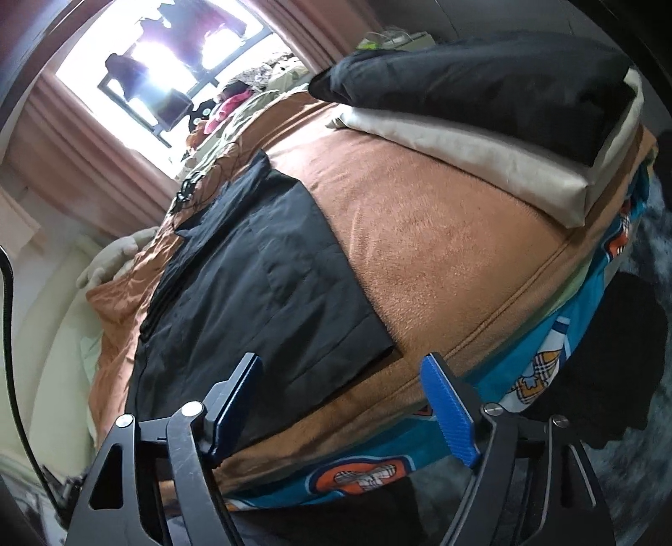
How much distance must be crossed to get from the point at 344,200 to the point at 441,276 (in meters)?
0.142

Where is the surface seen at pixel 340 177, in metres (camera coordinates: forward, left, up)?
(0.278, -0.002, 0.128)

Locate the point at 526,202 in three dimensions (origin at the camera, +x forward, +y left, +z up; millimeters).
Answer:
(129, -122, 56)

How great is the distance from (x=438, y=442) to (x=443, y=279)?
21.2 centimetres

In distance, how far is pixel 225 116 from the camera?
1.331 metres

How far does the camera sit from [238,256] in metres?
0.301

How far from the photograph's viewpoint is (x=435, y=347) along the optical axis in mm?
129

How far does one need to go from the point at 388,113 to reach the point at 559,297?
0.226 m

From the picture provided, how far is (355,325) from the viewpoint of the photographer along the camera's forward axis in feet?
0.490

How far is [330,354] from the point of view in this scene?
0.501 ft

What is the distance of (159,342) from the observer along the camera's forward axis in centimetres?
36.9

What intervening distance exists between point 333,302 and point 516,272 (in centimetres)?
11.5

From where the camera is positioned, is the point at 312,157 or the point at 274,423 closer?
the point at 274,423

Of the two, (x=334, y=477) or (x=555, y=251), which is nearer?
(x=555, y=251)

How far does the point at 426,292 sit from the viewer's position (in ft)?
0.454

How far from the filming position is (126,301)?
824 millimetres

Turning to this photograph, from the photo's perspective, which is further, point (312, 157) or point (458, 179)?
point (312, 157)
